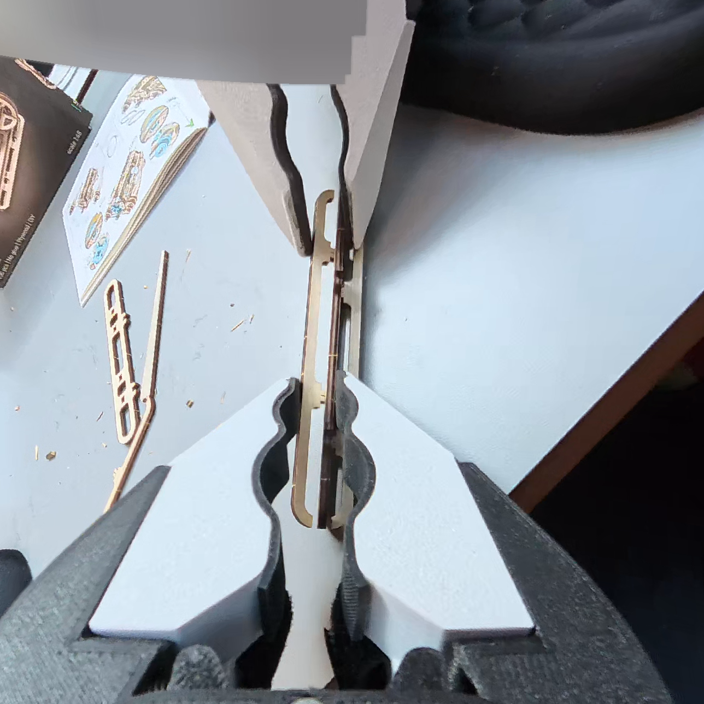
- Okay, the spot at x=517, y=355 versus the spot at x=273, y=540: which one's closer to the camera?
- the spot at x=273, y=540
- Give me the depth of the spot at x=586, y=544. Don't use digits.
- two hundred fifteen millimetres
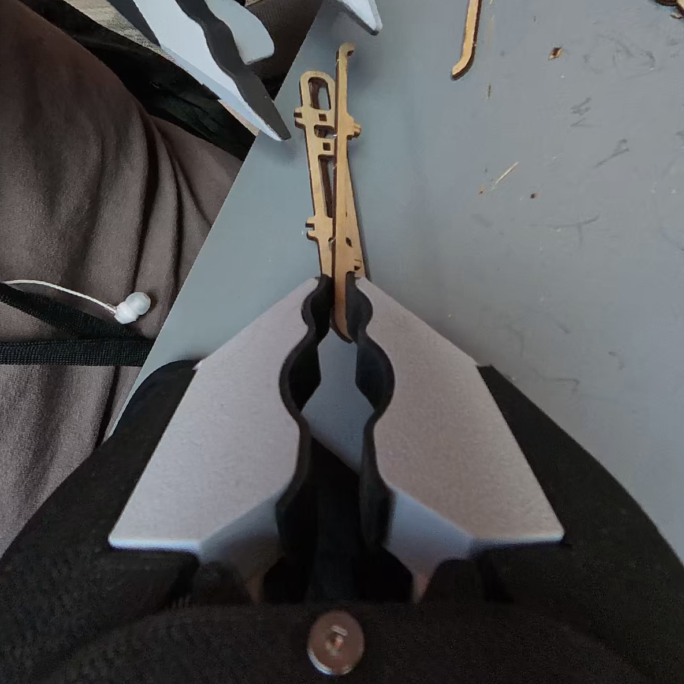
- Okay, the spot at x=368, y=378 versus the spot at x=409, y=170: which one's closer to the camera?
- the spot at x=368, y=378
- Give me the depth of the spot at x=164, y=556. Don't use digits.
- sixty-four millimetres
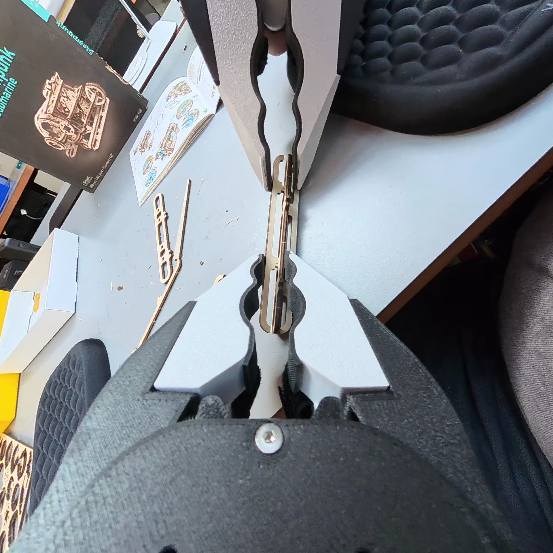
- Okay, the spot at x=223, y=280 versus the spot at x=277, y=272: which one's closer to the camera?
- the spot at x=223, y=280
- Give me the depth of the spot at x=111, y=269. Don't use digits.
- three hundred ten millimetres
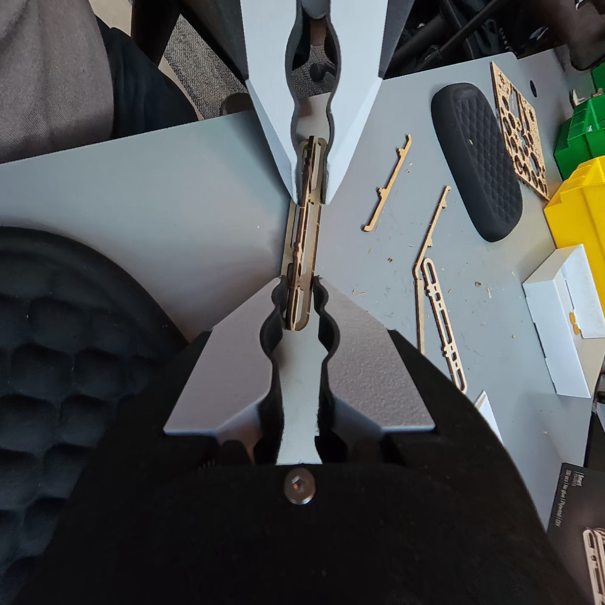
- Okay, the spot at x=51, y=256 versus the spot at x=343, y=108: which one's closer to the camera?
- the spot at x=51, y=256
- Give me the depth of the spot at x=418, y=398. Don't use digits.
- seventy-one millimetres
